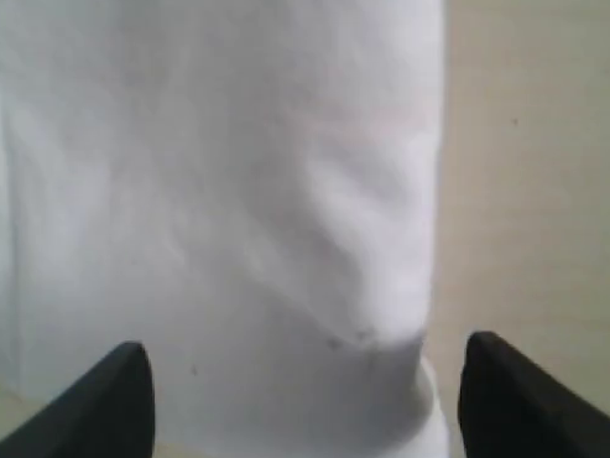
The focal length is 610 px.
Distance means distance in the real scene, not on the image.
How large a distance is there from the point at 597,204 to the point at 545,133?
1.9 cm

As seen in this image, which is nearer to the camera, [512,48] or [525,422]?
[525,422]

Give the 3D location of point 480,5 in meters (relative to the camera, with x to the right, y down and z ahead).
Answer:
(0.038, -0.048, 0.133)

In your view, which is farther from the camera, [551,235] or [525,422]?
[551,235]

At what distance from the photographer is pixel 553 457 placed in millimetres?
77

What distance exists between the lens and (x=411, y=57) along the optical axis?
0.137m

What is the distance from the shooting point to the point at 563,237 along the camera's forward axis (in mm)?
134

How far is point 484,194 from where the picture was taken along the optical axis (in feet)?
0.458

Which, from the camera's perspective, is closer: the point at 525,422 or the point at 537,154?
the point at 525,422

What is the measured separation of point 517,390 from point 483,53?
0.247 feet

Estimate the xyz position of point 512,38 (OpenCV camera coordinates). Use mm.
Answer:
(44, -41, 131)

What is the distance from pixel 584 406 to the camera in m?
0.090

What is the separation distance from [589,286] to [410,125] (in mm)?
52

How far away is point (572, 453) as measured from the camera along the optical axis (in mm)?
77

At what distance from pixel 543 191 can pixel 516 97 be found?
0.021 meters

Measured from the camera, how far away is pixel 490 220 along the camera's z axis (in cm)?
14.0

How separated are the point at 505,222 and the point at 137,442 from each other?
90 millimetres

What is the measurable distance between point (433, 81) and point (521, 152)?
0.082 ft

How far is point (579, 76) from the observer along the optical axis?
4.99 inches

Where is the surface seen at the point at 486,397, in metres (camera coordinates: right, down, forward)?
(0.029, 0.027, 0.099)

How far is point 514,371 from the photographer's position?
99 mm
